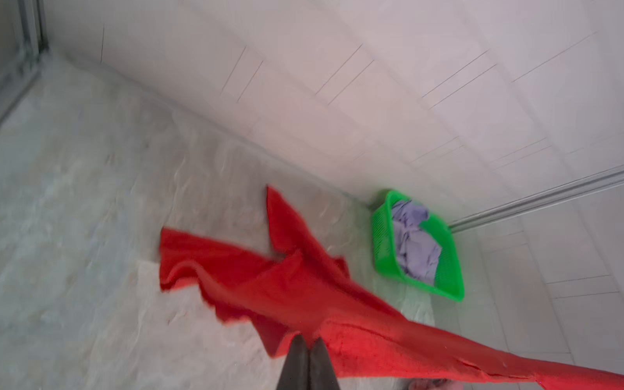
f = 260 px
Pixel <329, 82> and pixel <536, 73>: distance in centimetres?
39.3 cm
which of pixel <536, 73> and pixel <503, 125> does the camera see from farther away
pixel <503, 125>
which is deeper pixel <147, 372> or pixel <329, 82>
pixel <329, 82>
